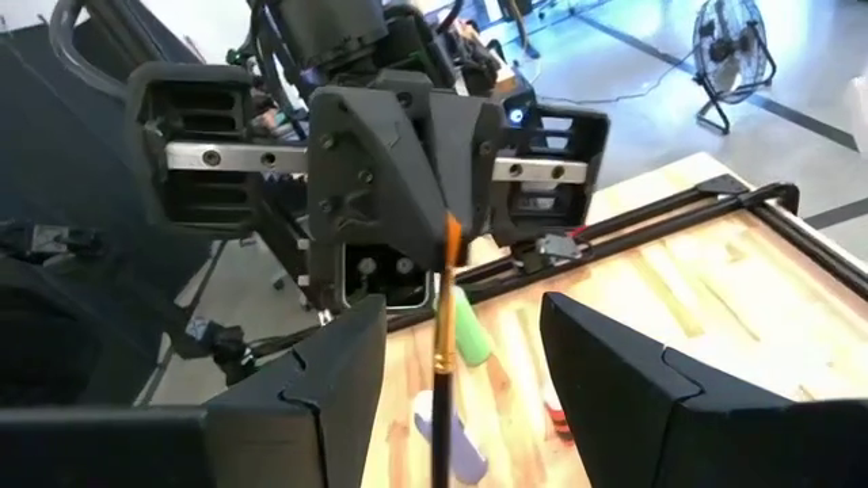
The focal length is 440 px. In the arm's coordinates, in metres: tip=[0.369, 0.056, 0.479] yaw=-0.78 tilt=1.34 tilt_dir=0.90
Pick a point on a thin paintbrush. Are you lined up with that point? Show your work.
Thin paintbrush: pixel (444, 319)
Going straight down, the gripper lands: below the image
Error right in the image ≈ -0.009 m
Error up in the image ≈ 0.004 m
Image right, in the arm's axes = (cos(yaw), sin(yaw)) = (cos(-0.78), sin(-0.78)) = (0.711, -0.703)
Image up, in the arm's axes = (-sin(yaw), cos(yaw)) = (0.703, 0.711)
Move = error right * image right + error up * image up = -0.009 * (0.711, -0.703) + 0.004 * (0.703, 0.711) = (-0.004, 0.009) m
New position = tip + move = (0.369, 0.056) + (-0.004, 0.009) = (0.365, 0.065) m
Distance to move = sqrt((-0.004)^2 + 0.009^2) = 0.010 m
Lined up (within 0.02 m)? 0.010 < 0.02, so yes
